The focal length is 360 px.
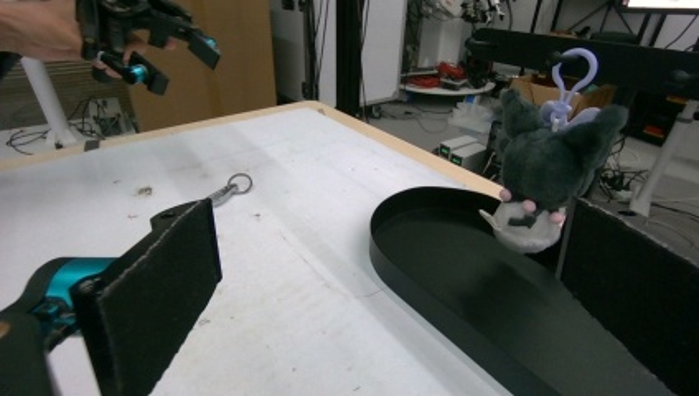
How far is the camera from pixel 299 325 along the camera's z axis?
0.272 metres

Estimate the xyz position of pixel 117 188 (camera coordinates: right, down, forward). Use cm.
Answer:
(-28.7, -1.1, 44.2)

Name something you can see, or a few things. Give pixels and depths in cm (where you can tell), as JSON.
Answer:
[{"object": "clip", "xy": [226, 192], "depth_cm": 43.0}, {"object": "plush", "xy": [548, 162], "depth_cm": 25.9}, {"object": "tray", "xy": [388, 248]}]

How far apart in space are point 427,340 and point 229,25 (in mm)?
1941

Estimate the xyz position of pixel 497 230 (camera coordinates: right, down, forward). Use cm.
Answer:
(12.8, 2.8, 31.0)

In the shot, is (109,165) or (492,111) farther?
(492,111)

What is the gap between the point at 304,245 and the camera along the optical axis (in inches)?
13.97

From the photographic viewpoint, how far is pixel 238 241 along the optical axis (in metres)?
0.357

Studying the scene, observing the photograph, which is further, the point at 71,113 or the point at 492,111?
the point at 492,111

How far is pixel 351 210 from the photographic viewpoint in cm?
40.7

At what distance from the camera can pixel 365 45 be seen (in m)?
2.393

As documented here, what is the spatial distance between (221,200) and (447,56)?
313.7 centimetres

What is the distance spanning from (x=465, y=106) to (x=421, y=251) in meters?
2.632

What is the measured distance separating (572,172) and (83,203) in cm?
49.5

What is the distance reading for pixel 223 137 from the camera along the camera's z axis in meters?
0.585

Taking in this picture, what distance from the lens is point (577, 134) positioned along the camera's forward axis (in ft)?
0.803

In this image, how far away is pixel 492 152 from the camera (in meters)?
1.612

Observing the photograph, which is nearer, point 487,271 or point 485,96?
point 487,271
